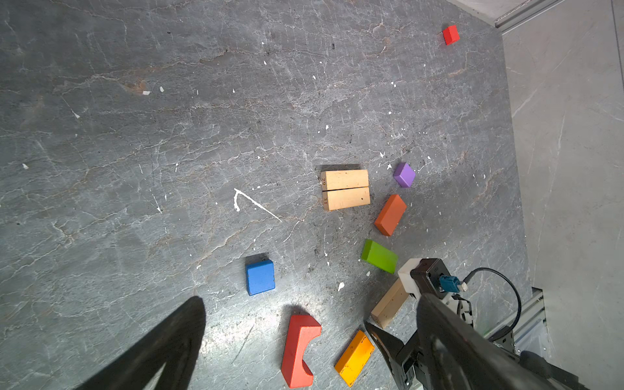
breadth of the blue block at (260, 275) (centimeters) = 3.1
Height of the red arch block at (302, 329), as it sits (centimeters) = 2.9
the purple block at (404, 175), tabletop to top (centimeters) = 1.5
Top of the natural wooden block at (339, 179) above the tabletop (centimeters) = 1.5
